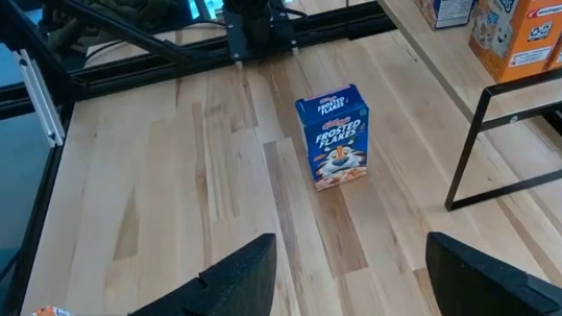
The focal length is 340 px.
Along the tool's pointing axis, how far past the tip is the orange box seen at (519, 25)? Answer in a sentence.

Projected onto the approach axis, the distance from the fingertips to the orange box seen at (519, 25) comes to 20.9 cm.

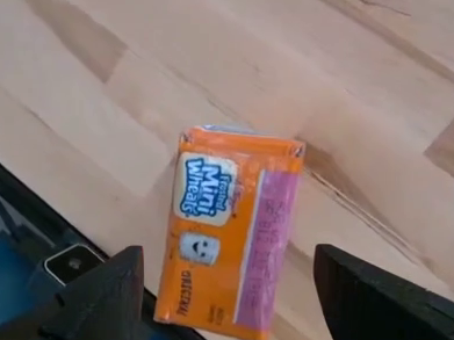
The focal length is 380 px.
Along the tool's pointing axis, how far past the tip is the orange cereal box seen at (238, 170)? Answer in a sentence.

Projected onto the approach axis, the distance from the fingertips to the orange cereal box seen at (238, 170) comes to 2.0 cm.

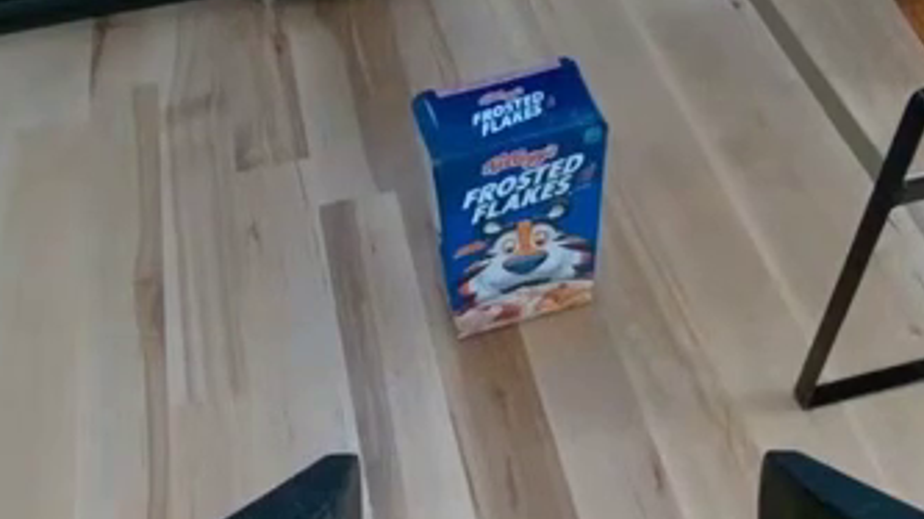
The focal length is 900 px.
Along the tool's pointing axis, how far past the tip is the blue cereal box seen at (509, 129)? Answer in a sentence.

Projected onto the approach axis, the distance from the fingertips to the blue cereal box seen at (509, 129) comes to 27.0 cm.

